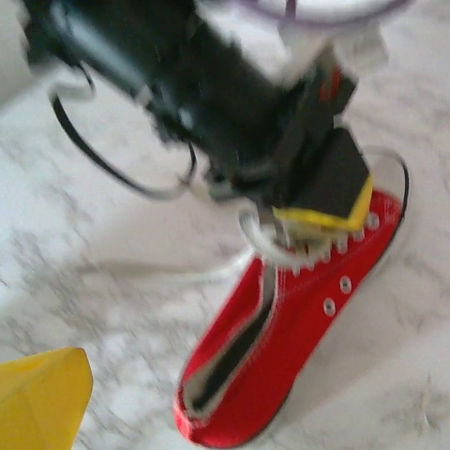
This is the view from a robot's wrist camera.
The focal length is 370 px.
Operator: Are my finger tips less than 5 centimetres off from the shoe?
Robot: Nope.
